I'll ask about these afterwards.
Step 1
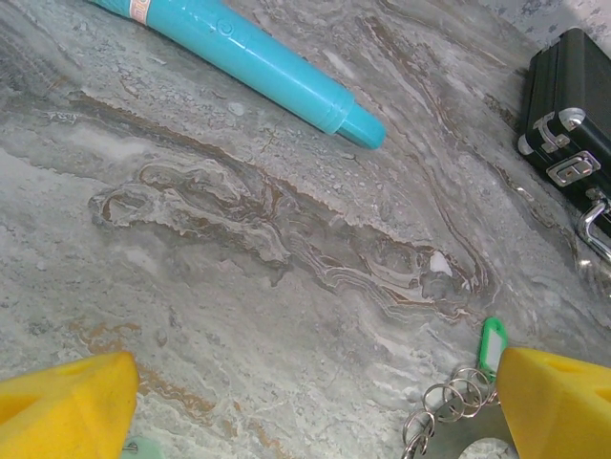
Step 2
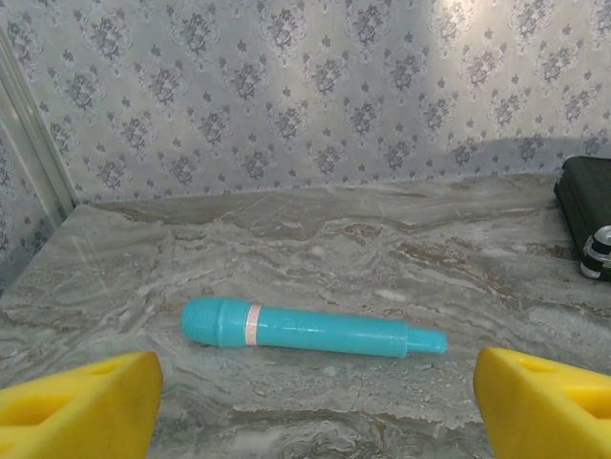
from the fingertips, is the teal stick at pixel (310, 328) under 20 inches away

Yes

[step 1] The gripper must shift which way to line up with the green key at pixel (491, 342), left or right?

right

